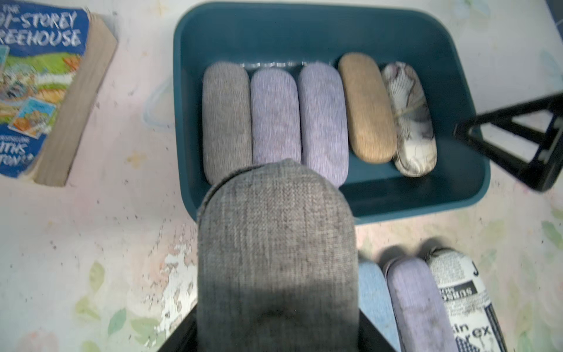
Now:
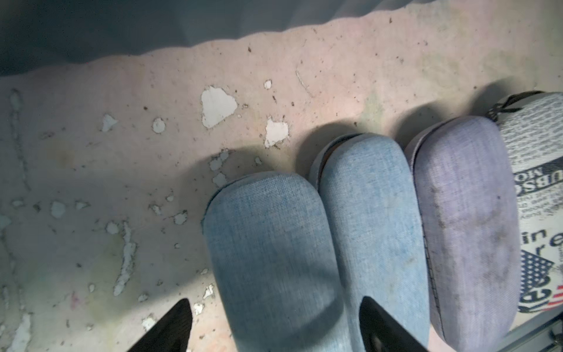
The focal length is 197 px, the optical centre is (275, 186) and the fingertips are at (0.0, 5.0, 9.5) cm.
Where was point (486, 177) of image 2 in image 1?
[420, 287]
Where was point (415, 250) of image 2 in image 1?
[388, 321]
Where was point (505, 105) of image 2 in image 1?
[433, 252]
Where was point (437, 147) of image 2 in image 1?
[396, 269]
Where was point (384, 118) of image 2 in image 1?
[373, 249]
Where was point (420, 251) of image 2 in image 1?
[392, 322]
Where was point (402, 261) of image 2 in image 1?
[382, 326]
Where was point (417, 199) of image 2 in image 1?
[389, 294]
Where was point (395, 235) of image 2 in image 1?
[377, 310]
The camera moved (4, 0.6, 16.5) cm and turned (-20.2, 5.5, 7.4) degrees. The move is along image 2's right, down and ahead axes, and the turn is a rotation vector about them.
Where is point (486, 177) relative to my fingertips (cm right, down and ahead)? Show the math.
Same point in image 1: (420, 287)
Lens distortion: small
With the camera's turn undone = (420, 287) rotated by (20.2, -5.5, -7.4) degrees = (388, 192)
Shift in x = 388 − 486 = -98 px
Pixels from centre = 388 − 275 = 113 px
Depth = (focal length × move right − pixels from centre × move ahead) ÷ shift = (197 × 4 − 113 × 16.5) ÷ (-98) = (788 − 1864.5) ÷ (-98) = -1076.5 ÷ (-98) = 11.0 cm
Right of the camera = (x − centre x) × depth ÷ focal length = (486 − 275) × 11.0 ÷ 197 = 11.8 cm
Down from the camera = (y − centre y) × depth ÷ focal length = (177 − 186) × 11.0 ÷ 197 = -0.5 cm
Offset = (right, down, depth) − fingertips = (11.8, -0.5, 11.0) − (0.0, 5.0, 9.5) = (11.8, -5.5, 1.5) cm
Between the fingers? no
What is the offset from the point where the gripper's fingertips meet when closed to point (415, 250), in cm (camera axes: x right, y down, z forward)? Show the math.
Same point in image 1: (388, 321)
Lens distortion: small
With the camera's turn undone = (388, 321) rotated by (20.2, -5.5, -7.4) degrees = (360, 221)
Shift in x = 360 − 415 = -55 px
Pixels from centre = 360 − 275 = 85 px
Depth = (focal length × move right − pixels from centre × move ahead) ÷ shift = (197 × 4 − 85 × 16.5) ÷ (-55) = (788 − 1402.5) ÷ (-55) = -614.5 ÷ (-55) = 11.2 cm
Right of the camera ≈ 8.0 cm
Down from the camera ≈ 3.3 cm
Offset = (right, down, depth) − fingertips = (8.0, 3.3, 11.2) − (0.0, 5.0, 9.5) = (8.0, -1.7, 1.7) cm
Between the fingers? no
